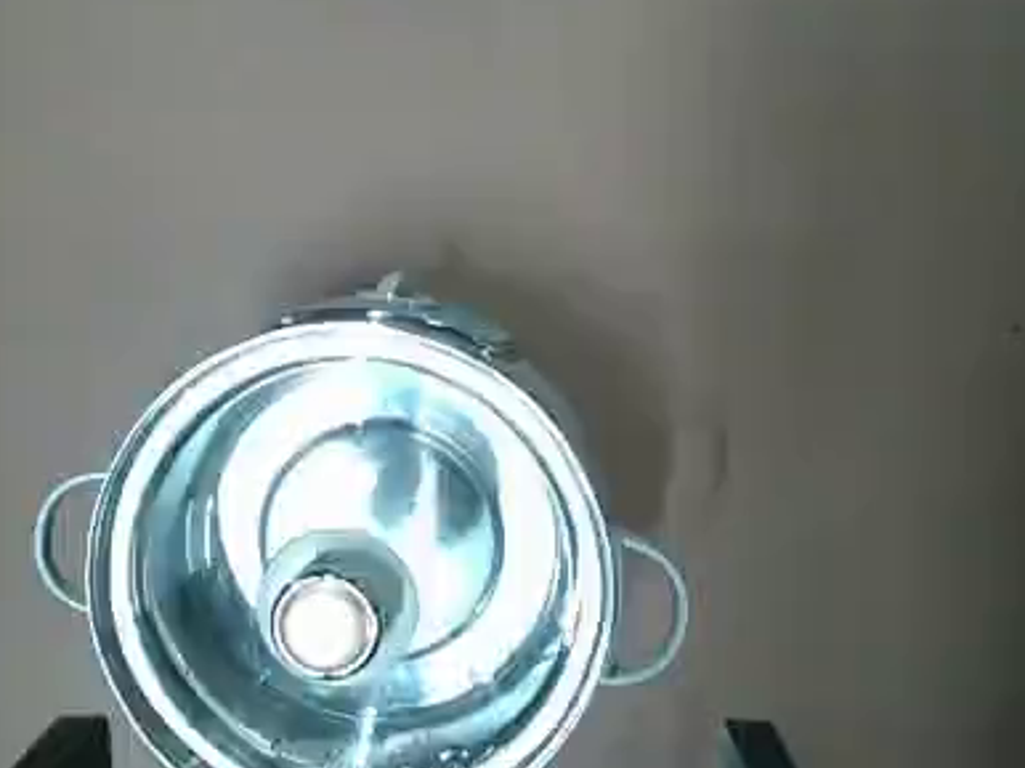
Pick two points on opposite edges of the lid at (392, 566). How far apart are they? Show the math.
Physical span: about 23.9 cm
Edge pixels: (111, 672), (591, 492)
Apparent span = sqrt((591 - 111)^2 + (672 - 492)^2) = 513 px
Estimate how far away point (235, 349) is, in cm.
47.0
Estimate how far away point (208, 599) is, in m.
0.547
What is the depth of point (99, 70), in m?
0.594
